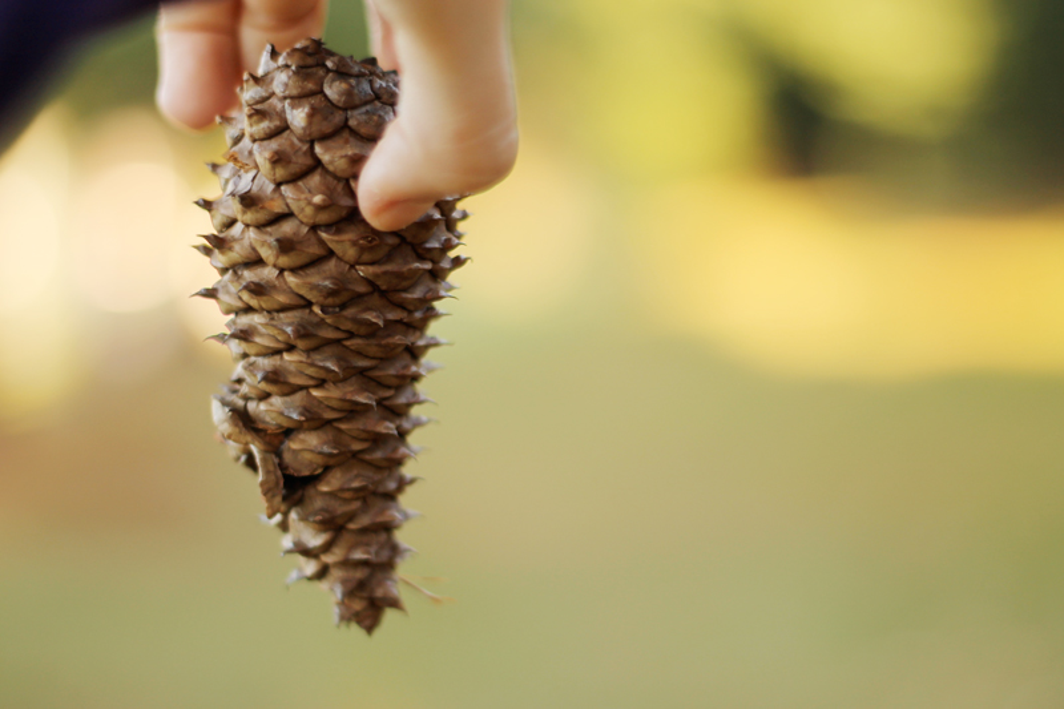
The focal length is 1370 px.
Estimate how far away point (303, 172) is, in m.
0.257
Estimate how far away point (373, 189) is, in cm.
24.7
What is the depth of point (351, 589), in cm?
28.0
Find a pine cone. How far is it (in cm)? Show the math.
Location: (322, 319)
Endpoints: (302, 44), (346, 623)
Apparent size = sqrt((346 - 302)^2 + (623 - 44)^2) = 581 px
Actual size ≈ 11.2 cm
Distance = focal length * actual size / apparent size = 1370 * 11.2 / 581 = 26.4 cm
